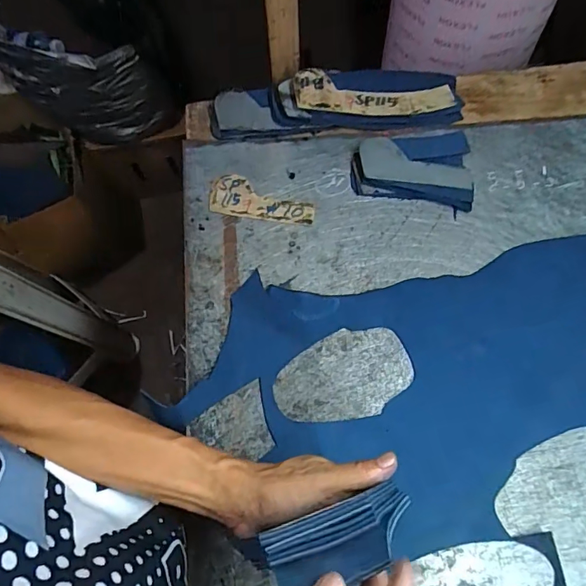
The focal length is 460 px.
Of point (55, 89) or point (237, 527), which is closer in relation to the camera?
point (237, 527)

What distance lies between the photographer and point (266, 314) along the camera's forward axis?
511 millimetres

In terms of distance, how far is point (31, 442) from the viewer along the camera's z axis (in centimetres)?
32.8

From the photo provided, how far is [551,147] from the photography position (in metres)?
0.598

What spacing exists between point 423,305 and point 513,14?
1.962ft

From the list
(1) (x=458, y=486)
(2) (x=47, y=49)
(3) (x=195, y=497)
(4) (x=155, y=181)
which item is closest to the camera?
(3) (x=195, y=497)

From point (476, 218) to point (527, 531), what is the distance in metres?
0.338

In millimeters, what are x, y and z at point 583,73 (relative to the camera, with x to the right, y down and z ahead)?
(401, -302, 642)

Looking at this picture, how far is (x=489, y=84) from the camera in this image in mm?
634

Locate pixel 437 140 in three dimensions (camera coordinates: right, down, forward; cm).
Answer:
(18.6, -19.6, 59.7)

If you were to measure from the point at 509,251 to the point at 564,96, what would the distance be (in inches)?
10.36

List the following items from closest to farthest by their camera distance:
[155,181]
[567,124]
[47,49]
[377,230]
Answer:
[377,230] < [567,124] < [47,49] < [155,181]

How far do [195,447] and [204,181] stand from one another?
348 mm

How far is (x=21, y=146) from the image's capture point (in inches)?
57.49

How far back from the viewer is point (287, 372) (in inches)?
19.25

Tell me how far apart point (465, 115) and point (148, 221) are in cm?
131.2

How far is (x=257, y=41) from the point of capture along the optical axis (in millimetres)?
1389

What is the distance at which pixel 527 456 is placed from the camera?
45.3 centimetres

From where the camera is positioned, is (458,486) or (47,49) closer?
(458,486)

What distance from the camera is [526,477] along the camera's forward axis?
0.446m

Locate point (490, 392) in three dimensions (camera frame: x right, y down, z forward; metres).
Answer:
(0.205, 0.103, 0.480)

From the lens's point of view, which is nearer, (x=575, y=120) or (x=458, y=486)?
(x=458, y=486)

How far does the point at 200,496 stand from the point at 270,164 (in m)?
0.405
